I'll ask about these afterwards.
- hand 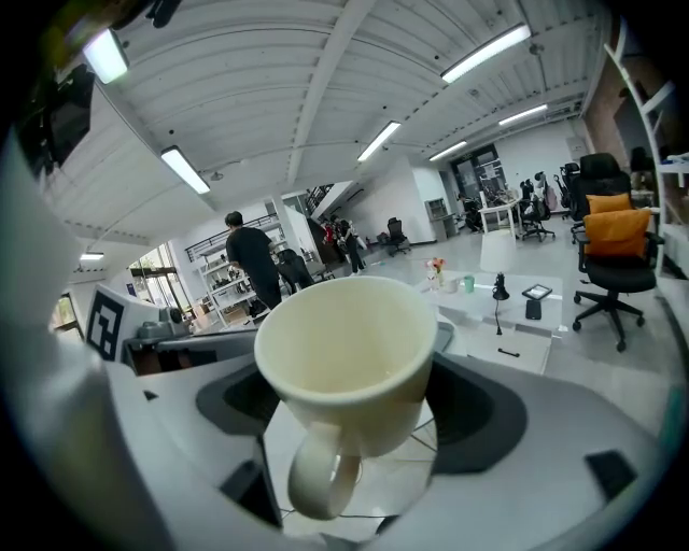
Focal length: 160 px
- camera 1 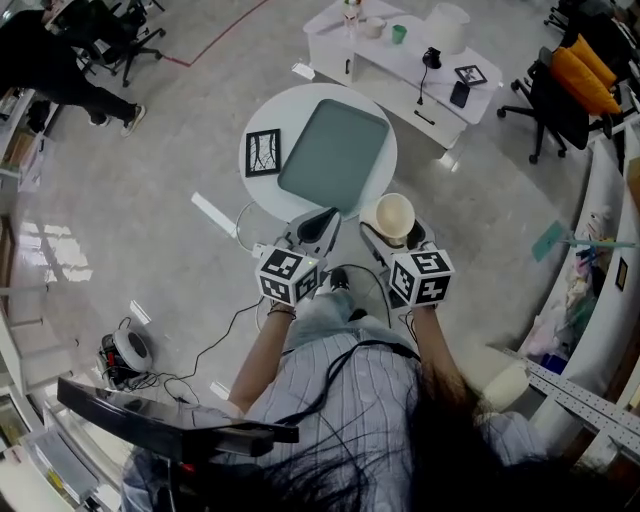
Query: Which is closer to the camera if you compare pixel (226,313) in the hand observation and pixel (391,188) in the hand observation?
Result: Pixel (226,313) in the hand observation.
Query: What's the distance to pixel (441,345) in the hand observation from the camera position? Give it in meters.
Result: 0.35 m.
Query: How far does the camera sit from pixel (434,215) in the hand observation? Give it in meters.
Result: 4.38 m.
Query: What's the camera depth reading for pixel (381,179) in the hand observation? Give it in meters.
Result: 4.92 m.
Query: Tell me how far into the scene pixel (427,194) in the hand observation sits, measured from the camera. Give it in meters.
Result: 4.32 m.
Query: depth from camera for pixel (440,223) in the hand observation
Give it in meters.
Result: 4.19 m.
